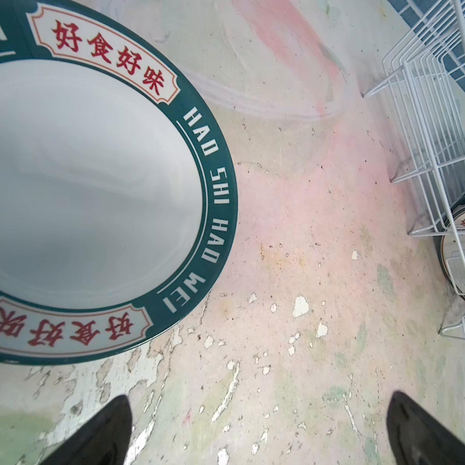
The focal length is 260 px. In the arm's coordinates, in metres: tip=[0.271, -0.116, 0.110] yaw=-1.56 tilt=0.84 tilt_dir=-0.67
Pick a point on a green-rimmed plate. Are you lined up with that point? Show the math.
Green-rimmed plate: pixel (56, 181)
Going straight down, the gripper lands at: (167, 355)
Offset right in the picture ≈ -0.069 m
Offset up in the picture ≈ 0.098 m
Picture right, in the arm's axes = (cos(yaw), sin(yaw)) = (cos(-1.56), sin(-1.56)) = (0.011, -1.000)
Picture up, in the arm's axes = (-sin(yaw), cos(yaw)) = (1.000, 0.011)
Move = offset right × picture right + offset up × picture up = -0.069 × (0.011, -1.000) + 0.098 × (1.000, 0.011) = (0.097, 0.070) m
Goal = tip + move = (0.271, -0.116) + (0.097, 0.070) = (0.368, -0.046) m
Distance to move = √(0.097² + 0.070²) = 0.120 m
Lined up (within 0.02 m)? 0.120 ≥ 0.02, so no
